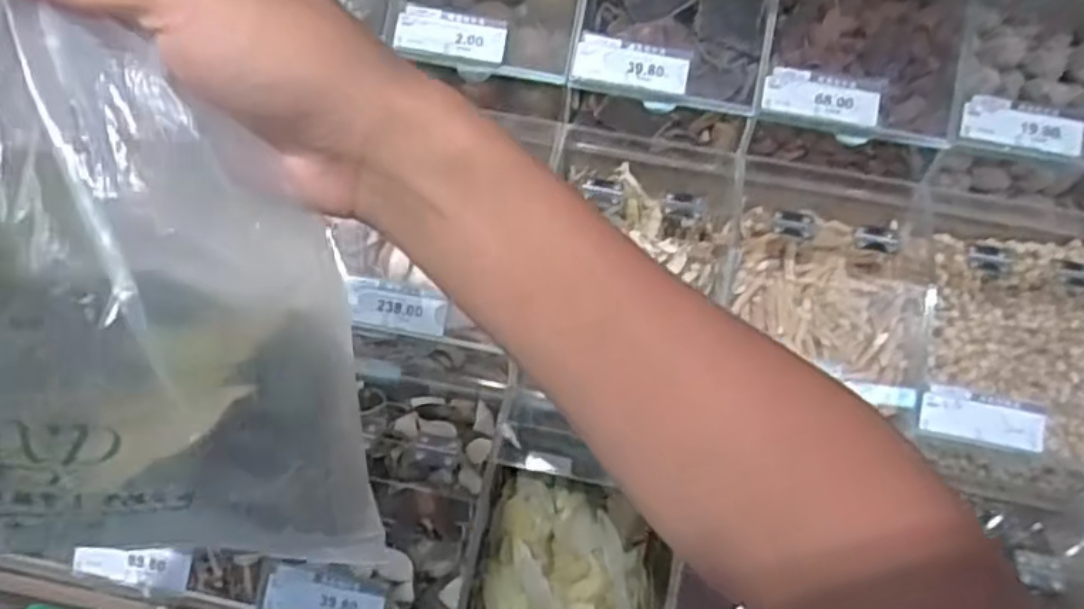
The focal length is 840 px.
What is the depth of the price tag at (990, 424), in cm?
67.8
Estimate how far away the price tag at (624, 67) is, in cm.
72.8
